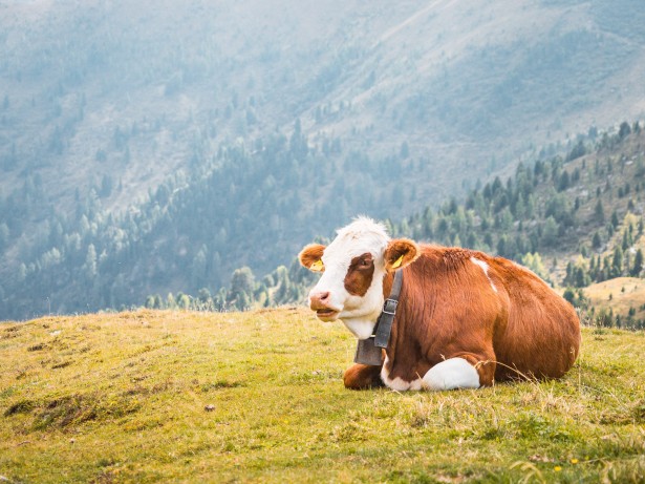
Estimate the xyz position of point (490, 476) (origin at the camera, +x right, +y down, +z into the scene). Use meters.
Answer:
(1.60, 2.23, 6.76)

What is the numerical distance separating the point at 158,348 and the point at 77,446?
28.7 feet

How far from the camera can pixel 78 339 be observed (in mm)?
23450

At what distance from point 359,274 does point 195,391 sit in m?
4.77

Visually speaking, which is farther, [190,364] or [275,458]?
[190,364]

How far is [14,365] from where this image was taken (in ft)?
69.5

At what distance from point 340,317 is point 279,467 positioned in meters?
3.73

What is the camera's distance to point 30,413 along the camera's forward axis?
14.8 metres

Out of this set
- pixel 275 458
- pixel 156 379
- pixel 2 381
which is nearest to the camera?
pixel 275 458

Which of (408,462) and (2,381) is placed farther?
(2,381)

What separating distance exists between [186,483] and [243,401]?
15.6 ft

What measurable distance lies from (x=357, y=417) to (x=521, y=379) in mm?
3567

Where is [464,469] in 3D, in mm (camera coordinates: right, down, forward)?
(1400, 2251, 7003)

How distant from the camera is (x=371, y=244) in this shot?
11.7m

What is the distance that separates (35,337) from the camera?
25.2 m

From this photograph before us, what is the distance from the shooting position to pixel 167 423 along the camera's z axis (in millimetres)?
11619

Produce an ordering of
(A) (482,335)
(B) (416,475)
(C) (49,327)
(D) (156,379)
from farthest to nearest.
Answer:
(C) (49,327) > (D) (156,379) > (A) (482,335) > (B) (416,475)

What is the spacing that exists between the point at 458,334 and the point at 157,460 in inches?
202

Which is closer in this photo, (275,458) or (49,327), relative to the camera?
(275,458)

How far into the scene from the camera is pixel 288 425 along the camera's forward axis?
10358 mm

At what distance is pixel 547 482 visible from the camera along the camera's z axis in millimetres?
6336

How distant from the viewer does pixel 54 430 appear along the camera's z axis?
13.2m

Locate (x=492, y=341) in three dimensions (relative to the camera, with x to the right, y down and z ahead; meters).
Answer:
(2.89, 1.70, 12.04)
